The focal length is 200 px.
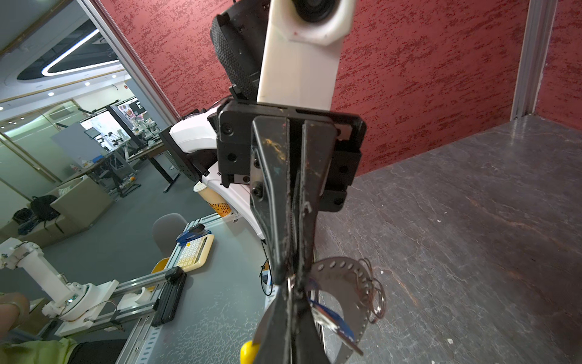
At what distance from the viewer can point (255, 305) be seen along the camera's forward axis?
517 millimetres

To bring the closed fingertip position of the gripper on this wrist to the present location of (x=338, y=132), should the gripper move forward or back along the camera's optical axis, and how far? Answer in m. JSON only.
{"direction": "forward", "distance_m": 0.049}

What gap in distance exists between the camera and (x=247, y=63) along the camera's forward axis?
179mm

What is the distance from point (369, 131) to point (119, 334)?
3.522ft

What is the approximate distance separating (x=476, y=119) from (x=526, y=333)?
0.59 m

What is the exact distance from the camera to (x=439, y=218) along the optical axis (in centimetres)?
48.7

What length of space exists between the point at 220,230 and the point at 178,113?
430 millimetres

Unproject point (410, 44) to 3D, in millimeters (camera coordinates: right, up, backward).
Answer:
(338, 339, -559)

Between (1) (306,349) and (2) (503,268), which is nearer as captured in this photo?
(1) (306,349)

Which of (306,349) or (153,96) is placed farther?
(153,96)

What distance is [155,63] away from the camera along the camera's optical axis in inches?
23.24

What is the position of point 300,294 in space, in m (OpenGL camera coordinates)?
(0.005, -0.043, -0.079)

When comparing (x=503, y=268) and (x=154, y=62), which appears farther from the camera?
(x=154, y=62)

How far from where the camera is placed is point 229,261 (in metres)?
0.67

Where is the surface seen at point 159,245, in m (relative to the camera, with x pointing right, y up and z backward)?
(-0.696, -0.351, -1.114)

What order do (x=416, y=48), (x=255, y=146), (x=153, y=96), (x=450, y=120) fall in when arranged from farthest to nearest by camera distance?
1. (x=450, y=120)
2. (x=153, y=96)
3. (x=416, y=48)
4. (x=255, y=146)

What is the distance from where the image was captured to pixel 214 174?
45.2 cm

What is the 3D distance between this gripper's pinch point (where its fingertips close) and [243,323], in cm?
50.2

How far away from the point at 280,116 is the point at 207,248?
725mm

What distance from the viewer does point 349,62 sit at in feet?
1.91

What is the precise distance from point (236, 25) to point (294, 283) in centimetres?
18.1

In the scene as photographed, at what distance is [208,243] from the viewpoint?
2.455 feet

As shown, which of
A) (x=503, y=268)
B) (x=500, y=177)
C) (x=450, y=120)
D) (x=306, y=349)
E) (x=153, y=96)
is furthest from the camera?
(x=450, y=120)

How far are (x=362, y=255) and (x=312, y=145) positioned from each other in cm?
46.7

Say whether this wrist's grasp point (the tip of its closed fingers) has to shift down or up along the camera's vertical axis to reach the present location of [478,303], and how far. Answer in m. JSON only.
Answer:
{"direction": "down", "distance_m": 0.154}

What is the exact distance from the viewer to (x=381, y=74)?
0.60 metres

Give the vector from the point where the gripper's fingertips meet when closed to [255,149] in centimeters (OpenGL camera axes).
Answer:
(-1.8, 6.5, -2.8)
